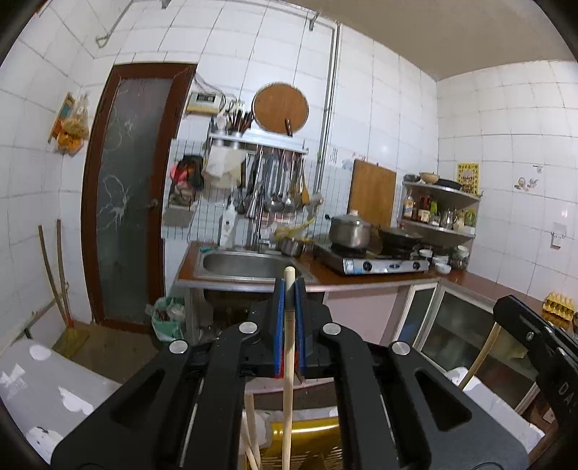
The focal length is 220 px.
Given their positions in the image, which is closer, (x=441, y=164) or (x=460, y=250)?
(x=460, y=250)

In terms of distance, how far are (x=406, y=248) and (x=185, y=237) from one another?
53.67 inches

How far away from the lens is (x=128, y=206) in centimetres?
109.9

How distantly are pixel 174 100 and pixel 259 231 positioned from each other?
0.98 metres

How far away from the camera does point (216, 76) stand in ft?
3.60

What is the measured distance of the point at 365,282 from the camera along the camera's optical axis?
1.00 meters

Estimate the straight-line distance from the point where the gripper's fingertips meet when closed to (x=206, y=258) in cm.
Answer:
95.4

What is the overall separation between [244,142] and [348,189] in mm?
779

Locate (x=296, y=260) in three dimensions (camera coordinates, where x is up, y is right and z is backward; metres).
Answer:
(-0.164, 0.038, -1.216)

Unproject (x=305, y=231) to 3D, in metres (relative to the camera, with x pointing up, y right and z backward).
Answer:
(-0.004, 0.104, -1.429)

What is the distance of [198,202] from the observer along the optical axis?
3.997 ft

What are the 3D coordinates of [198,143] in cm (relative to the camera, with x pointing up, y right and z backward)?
(50.1, -52.2, -115.1)

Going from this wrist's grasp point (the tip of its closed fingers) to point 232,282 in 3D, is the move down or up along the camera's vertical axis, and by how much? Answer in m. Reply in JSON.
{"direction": "down", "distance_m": 0.156}

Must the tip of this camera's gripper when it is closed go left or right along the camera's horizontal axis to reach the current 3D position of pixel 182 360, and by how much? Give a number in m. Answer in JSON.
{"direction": "left", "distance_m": 0.034}

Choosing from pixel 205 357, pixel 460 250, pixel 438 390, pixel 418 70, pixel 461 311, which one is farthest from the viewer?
pixel 418 70

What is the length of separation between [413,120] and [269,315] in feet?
7.17

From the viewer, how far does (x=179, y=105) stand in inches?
42.03

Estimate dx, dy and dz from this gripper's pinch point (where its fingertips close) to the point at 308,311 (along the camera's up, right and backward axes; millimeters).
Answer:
(1, 8, 41)

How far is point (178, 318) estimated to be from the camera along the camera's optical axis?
0.96 metres

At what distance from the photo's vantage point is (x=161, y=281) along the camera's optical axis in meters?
1.22

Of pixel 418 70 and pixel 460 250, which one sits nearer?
pixel 460 250

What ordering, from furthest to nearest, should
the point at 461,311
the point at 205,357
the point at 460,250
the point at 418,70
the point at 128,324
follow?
the point at 418,70 → the point at 460,250 → the point at 128,324 → the point at 461,311 → the point at 205,357

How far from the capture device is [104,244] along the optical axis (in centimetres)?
107.7

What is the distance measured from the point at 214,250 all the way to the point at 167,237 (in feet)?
1.11

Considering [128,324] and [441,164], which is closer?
[128,324]

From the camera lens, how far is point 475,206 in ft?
4.58

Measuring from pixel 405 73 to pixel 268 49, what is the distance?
135.4 cm
